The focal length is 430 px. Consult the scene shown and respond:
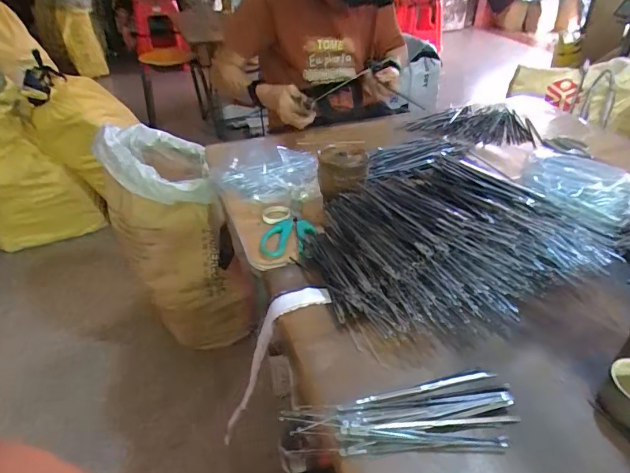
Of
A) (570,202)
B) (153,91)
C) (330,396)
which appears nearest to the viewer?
(330,396)

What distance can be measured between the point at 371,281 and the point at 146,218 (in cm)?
69.9

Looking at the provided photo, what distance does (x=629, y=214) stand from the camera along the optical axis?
0.691 meters

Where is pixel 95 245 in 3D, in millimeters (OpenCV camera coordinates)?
(-794, 33, 1623)

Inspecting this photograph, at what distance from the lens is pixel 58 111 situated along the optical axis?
1425 millimetres

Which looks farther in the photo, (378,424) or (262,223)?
(262,223)

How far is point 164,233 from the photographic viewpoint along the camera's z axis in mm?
1082

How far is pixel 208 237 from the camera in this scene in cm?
111.0

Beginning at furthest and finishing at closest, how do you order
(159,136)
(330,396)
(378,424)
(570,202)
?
(159,136), (570,202), (330,396), (378,424)

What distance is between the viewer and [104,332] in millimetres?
1343

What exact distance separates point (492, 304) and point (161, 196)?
77.5 cm

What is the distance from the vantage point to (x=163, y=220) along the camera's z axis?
106.1 centimetres

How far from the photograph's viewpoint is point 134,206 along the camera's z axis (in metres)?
1.060

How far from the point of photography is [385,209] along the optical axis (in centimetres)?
60.1

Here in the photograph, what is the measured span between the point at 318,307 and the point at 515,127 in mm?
773

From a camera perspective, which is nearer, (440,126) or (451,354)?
(451,354)

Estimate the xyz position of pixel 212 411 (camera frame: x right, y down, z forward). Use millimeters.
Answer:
(-258, 441, 1112)

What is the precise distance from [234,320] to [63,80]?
0.926 m

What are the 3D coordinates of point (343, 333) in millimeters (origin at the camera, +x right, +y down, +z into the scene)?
(36, 123, 550)

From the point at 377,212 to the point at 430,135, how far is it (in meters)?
0.500

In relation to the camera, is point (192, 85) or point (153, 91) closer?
point (192, 85)

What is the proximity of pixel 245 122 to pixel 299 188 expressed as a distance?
1515 millimetres

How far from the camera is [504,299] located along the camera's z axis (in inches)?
22.14
